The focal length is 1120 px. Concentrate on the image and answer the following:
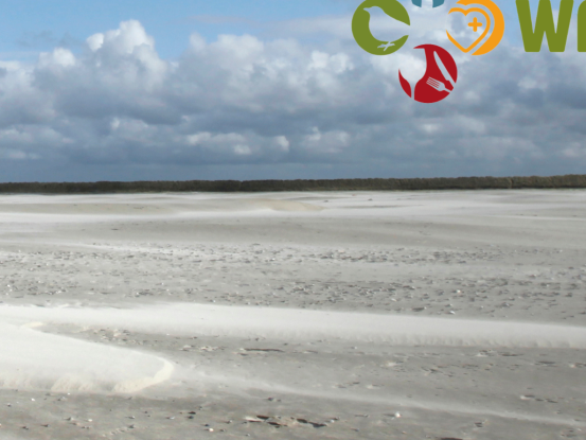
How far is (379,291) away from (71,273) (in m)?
2.72

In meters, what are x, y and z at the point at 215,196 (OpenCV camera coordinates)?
(-2.51, -0.74, 36.44)

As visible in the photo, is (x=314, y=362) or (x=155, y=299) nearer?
(x=314, y=362)

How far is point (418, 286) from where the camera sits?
960 centimetres

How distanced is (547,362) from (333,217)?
1440 cm

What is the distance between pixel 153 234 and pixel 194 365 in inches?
417

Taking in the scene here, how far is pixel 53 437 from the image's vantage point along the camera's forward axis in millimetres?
3704

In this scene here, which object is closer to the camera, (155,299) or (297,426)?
(297,426)

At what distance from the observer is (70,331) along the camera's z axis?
6.31 metres

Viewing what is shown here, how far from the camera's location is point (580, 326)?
7.26 meters

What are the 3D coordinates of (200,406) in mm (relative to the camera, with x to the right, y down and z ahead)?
(-354, 712, 4318)

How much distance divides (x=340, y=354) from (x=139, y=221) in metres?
13.7

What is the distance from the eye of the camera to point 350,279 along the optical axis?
33.2 feet

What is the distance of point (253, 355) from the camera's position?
224 inches

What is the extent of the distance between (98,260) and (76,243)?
2324 millimetres

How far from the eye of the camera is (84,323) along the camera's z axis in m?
6.68

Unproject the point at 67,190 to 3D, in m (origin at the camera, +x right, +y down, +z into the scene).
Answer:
(-9.51, -1.24, 46.94)

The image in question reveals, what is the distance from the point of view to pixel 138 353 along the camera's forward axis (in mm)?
5471

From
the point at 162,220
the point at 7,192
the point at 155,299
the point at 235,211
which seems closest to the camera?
the point at 155,299

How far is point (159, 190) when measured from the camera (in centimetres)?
4703

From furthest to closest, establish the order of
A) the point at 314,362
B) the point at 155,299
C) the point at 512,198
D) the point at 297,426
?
1. the point at 512,198
2. the point at 155,299
3. the point at 314,362
4. the point at 297,426

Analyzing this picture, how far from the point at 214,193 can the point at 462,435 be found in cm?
3726

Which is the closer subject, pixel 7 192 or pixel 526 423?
pixel 526 423
